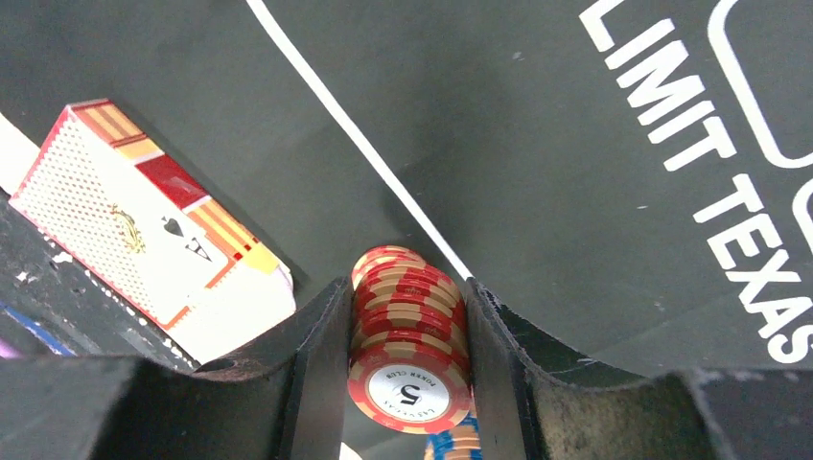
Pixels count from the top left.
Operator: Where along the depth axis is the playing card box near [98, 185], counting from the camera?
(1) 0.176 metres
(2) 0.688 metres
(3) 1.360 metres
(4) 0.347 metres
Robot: (1) 0.176 metres
